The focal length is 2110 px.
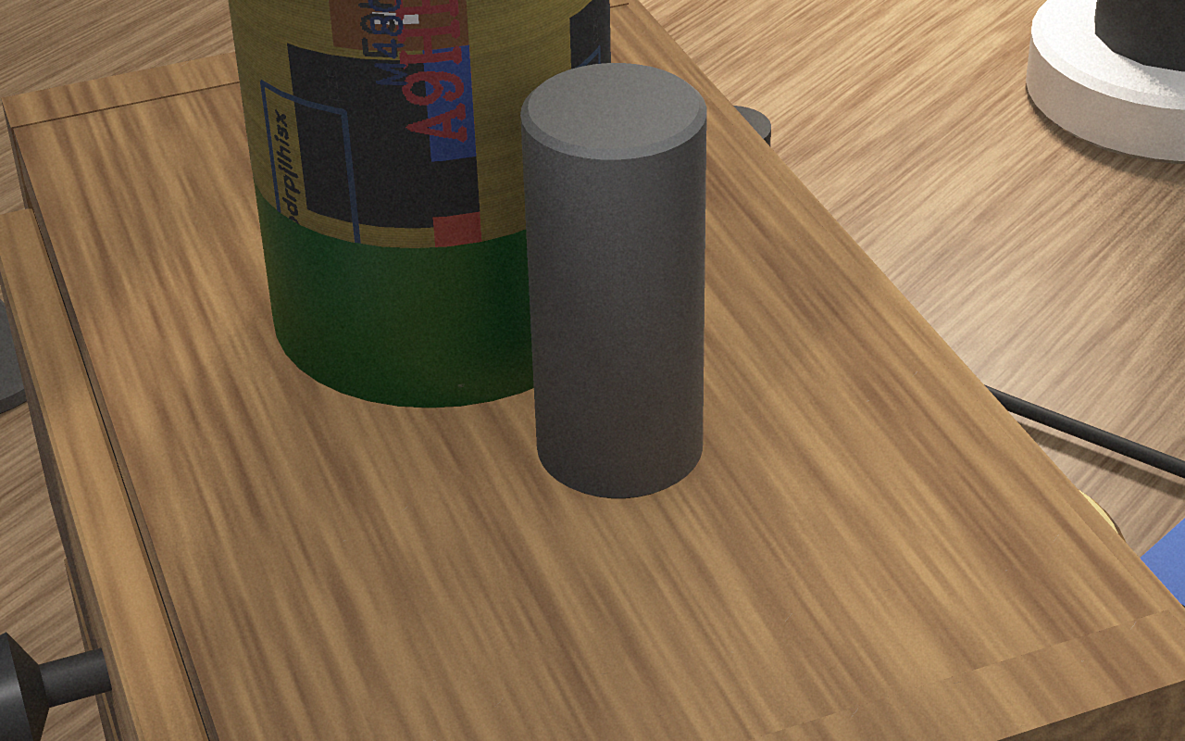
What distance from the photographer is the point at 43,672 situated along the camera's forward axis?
1.533 ft

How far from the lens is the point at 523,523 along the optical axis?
1.346 feet

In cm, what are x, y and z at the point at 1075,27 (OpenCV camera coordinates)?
(23.4, -16.6, 102.2)

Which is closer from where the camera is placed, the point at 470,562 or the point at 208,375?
the point at 470,562

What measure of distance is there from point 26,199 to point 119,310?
94mm

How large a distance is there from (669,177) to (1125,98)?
2.132ft

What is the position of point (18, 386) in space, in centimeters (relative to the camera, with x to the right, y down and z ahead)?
(-23.2, 0.7, 85.3)

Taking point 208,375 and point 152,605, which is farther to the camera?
point 208,375

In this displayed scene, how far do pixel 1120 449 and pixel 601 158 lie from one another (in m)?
0.490

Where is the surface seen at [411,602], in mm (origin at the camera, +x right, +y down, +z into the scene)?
(-34, 43, 393)

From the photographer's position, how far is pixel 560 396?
40.4 centimetres

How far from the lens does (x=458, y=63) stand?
39.3cm

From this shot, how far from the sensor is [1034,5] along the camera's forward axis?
43.96 inches

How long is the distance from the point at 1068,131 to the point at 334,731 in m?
0.715

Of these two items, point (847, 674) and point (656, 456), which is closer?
point (847, 674)

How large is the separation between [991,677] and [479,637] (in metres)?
0.092

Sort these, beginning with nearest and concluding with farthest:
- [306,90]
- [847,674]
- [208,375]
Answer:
[847,674]
[306,90]
[208,375]

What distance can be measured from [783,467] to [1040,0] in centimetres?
75.7

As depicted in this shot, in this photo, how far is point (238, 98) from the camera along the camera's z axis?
0.546 m

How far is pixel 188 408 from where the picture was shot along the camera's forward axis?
17.41 inches

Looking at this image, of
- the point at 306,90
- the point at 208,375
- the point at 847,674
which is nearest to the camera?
the point at 847,674

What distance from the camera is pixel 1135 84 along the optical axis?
38.45 inches

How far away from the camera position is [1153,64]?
0.989 meters
